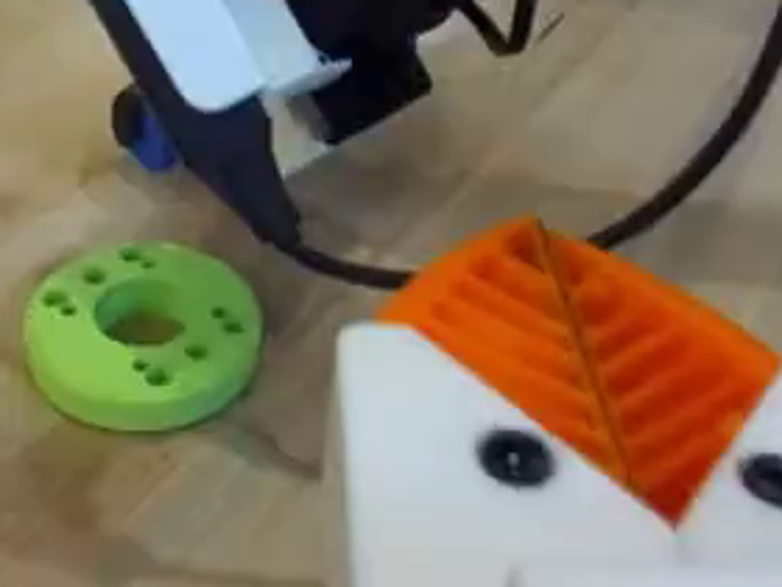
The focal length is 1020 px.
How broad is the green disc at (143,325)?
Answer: roughly 8.6 cm
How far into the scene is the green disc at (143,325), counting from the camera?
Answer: roughly 40.0 cm
